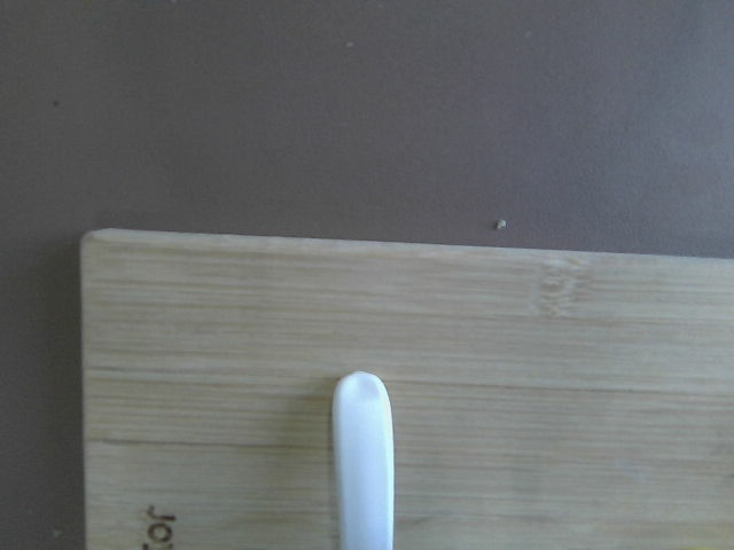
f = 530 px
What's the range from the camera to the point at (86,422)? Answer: Looks like 162 millimetres.
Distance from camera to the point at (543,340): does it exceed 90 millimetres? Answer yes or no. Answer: yes
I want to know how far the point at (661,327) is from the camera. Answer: About 164 millimetres from the camera.
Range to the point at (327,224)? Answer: Maybe 173 millimetres.
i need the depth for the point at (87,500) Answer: I'd estimate 166 millimetres.
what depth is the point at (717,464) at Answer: Estimated at 171 millimetres.
